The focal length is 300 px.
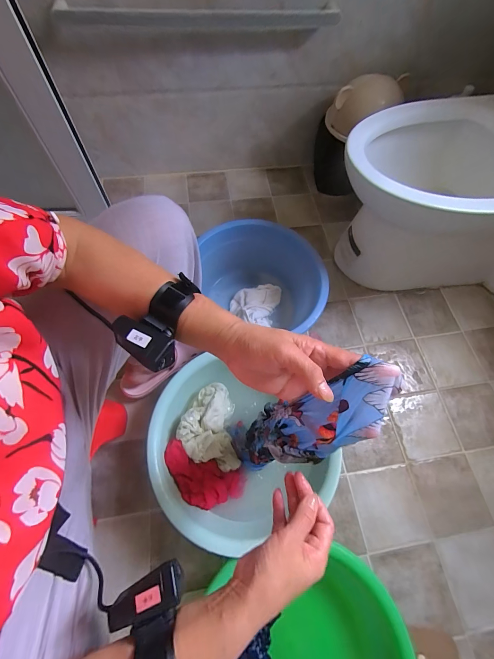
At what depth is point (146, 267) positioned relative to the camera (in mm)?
317

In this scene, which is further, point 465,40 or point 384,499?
point 465,40

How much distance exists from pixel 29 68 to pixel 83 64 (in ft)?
0.955

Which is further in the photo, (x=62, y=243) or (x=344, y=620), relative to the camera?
(x=344, y=620)

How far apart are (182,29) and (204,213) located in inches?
18.96

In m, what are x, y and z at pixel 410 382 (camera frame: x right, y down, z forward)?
(0.443, 0.138, 0.827)

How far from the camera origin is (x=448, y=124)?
2.351 feet

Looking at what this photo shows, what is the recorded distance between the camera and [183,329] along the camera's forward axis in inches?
12.31

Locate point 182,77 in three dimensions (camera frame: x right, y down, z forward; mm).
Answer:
(-187, -737, 814)

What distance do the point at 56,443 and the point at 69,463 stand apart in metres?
0.108

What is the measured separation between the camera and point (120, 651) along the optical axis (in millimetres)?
288

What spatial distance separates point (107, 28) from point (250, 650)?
1.334m

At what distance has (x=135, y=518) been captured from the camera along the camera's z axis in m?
0.672

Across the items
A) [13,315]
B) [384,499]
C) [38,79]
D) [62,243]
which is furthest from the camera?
[384,499]

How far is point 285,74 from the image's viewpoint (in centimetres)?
87.1

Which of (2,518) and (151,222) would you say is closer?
(2,518)

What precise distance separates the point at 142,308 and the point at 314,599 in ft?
2.105

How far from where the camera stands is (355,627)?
56.5 cm

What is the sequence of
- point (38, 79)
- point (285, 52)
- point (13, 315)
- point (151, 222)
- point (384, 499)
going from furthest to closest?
point (285, 52) → point (384, 499) → point (38, 79) → point (151, 222) → point (13, 315)

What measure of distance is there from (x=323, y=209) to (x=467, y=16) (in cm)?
63.9

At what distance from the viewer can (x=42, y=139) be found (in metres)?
0.646

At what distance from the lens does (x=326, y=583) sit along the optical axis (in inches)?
23.72

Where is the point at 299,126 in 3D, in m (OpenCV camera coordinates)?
(0.190, -0.732, 1.020)
